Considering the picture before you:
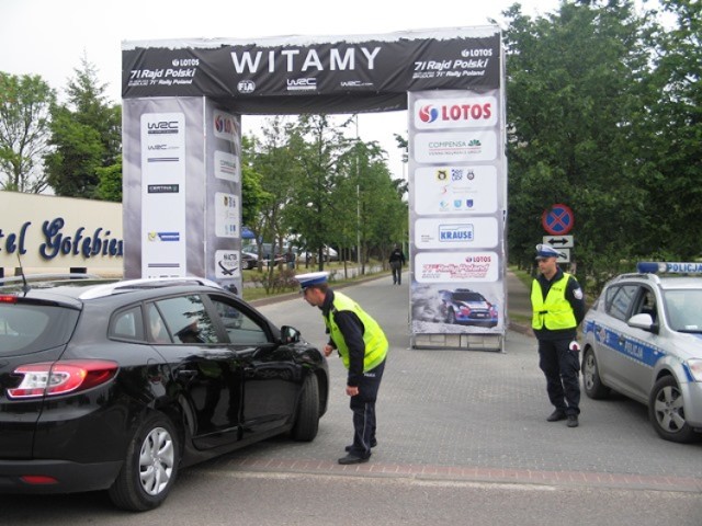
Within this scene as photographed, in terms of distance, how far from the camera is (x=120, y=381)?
15.6 ft

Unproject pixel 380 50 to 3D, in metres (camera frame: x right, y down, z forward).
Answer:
(0.52, -3.77, 13.71)

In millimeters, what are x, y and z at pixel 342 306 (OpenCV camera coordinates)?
(-64, 339, 6039)

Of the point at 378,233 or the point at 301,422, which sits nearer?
the point at 301,422

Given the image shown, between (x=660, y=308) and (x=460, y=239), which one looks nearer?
(x=660, y=308)

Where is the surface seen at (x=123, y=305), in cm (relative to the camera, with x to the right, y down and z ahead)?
(-151, 28, 514)

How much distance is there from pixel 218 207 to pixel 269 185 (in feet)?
49.5

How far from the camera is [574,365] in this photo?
7.78 m

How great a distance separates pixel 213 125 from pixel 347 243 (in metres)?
21.4

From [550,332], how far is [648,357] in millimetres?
970

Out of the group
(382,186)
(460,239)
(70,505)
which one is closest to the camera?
(70,505)

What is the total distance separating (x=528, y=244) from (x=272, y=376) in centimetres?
1735

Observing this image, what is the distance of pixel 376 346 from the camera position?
20.4 ft

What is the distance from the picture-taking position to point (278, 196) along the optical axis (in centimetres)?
3014

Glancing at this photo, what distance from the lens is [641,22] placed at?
878 inches

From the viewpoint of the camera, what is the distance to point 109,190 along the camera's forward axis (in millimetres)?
35688

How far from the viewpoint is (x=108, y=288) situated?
17.4 ft

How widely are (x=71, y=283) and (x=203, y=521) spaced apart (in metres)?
1.98

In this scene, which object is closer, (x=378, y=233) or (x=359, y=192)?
(x=359, y=192)

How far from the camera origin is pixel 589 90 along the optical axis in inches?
800

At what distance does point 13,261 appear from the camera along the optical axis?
84.8 feet

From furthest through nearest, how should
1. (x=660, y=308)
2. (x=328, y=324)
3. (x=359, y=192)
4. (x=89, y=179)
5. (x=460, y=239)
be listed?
1. (x=89, y=179)
2. (x=359, y=192)
3. (x=460, y=239)
4. (x=660, y=308)
5. (x=328, y=324)

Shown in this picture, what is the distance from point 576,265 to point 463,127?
28.3 ft
